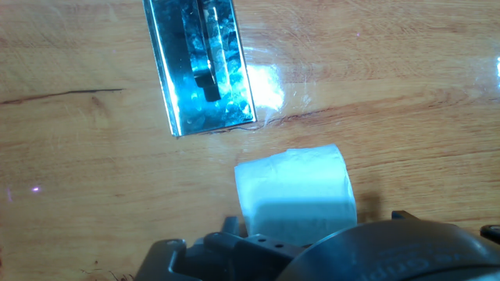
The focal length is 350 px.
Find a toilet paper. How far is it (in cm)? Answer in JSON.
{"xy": [295, 195], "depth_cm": 33.9}
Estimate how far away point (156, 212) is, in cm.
42.9
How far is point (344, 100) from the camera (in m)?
0.43
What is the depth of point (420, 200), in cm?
42.7
